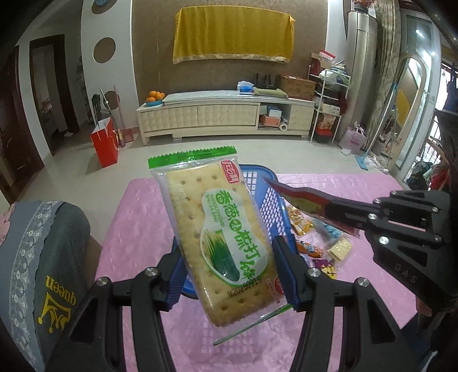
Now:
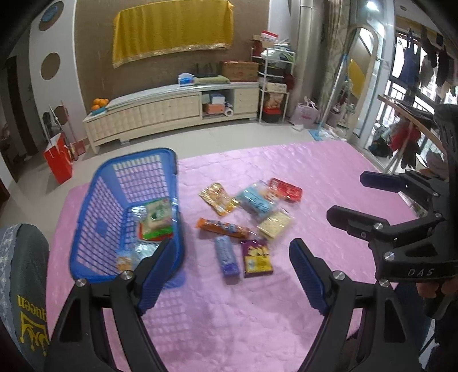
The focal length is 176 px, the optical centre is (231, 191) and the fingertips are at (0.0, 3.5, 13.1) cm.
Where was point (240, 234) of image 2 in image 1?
[316, 254]
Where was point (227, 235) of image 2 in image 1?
[307, 254]
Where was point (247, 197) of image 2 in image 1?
[322, 222]
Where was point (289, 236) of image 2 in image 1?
[350, 260]
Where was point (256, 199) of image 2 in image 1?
[329, 224]
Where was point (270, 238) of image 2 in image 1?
[338, 260]
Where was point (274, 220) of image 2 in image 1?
[342, 245]
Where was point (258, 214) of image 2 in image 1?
[330, 238]
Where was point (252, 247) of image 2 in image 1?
[324, 266]
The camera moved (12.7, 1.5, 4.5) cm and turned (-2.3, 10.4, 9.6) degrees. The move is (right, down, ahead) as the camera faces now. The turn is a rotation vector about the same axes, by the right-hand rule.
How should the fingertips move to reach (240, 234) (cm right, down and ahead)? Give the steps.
Same point in image 1: (316, 254)
Lens distortion: too large to triangulate
Depth by eye ≈ 33.4 cm
Right of the camera = (x − centre x) × depth / focal length = (240 − 231) × 33.4 / 176 = 1.7 cm
Down from the camera = (y − centre y) × depth / focal length = (234 − 191) × 33.4 / 176 = 8.2 cm
Offset = (right, down, depth) − fingertips = (1.7, 8.2, 33.4) − (0.0, 3.5, 13.1) = (1.7, 4.7, 20.3) cm
Between the fingers? no
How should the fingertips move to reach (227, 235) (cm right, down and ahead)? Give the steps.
Same point in image 1: (307, 254)
Lens distortion: too large to triangulate
Depth by eye ≈ 33.1 cm
Right of the camera ≈ -0.8 cm
Down from the camera ≈ 8.5 cm
Offset = (right, down, depth) − fingertips = (-0.8, 8.5, 33.1) − (0.0, 3.5, 13.1) = (-0.8, 5.0, 20.0) cm
Between the fingers? no
